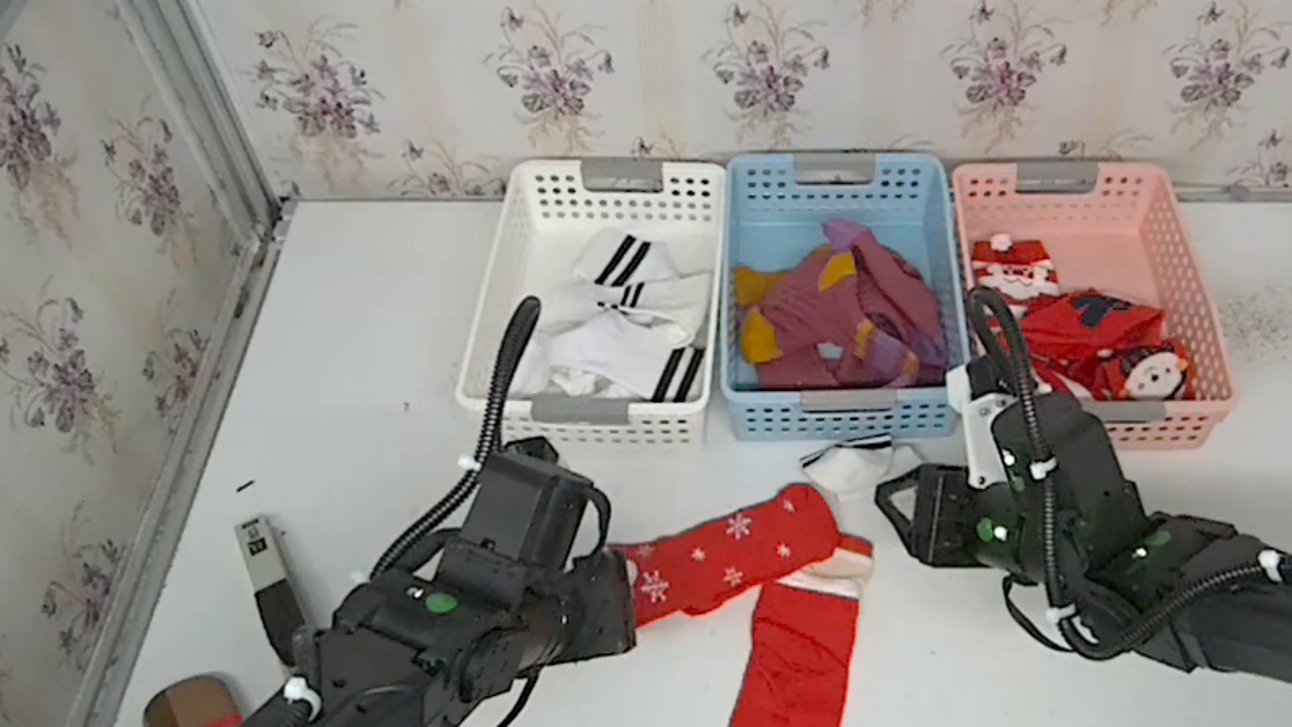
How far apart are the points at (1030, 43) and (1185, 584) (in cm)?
65.5
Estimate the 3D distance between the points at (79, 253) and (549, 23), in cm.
43.8
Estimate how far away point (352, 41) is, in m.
1.109
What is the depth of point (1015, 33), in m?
1.135
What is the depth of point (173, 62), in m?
1.073
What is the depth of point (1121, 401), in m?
1.028
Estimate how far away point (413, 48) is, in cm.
112.0
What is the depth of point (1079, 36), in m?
1.141
